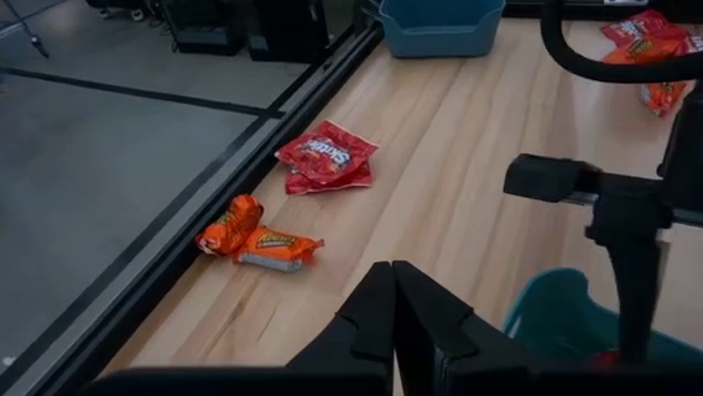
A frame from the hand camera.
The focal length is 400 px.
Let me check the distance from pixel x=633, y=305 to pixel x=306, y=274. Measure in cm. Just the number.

21

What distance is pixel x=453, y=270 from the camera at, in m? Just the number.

0.30

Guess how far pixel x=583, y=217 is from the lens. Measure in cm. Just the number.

32

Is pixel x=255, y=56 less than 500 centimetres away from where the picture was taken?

Yes.

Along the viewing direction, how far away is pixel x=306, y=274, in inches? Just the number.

12

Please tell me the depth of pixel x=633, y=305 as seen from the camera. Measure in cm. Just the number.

17

